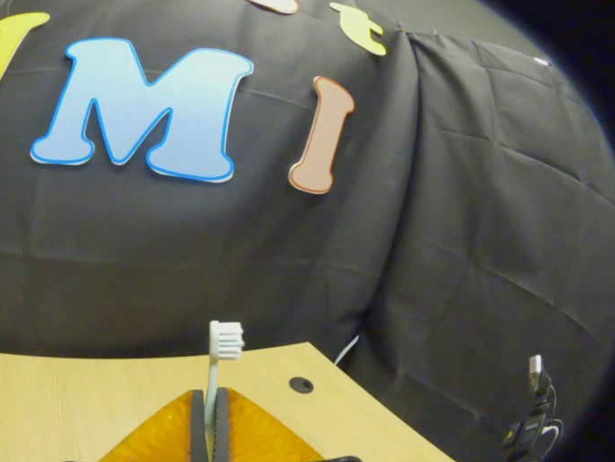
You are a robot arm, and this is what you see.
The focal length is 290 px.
Work out how far the spot at pixel (28, 343) is from the camera's viewpoint. 33 cm
Can you tell how far the black booth cloth at pixel (84, 256) is from the camera? 42 cm
Estimate the camera's range to the spot at pixel (36, 383). 23 cm
Is the spot at pixel (91, 63) more than 26 cm from where the picture was taken? Yes
In terms of depth, which comes first from the camera: the spot at pixel (37, 348) or the spot at pixel (365, 352)? The spot at pixel (37, 348)
What depth would a depth sensor at the camera report for the spot at pixel (382, 163)? 87 cm
how far away is the spot at pixel (205, 243) from the camera in this shot 58 cm
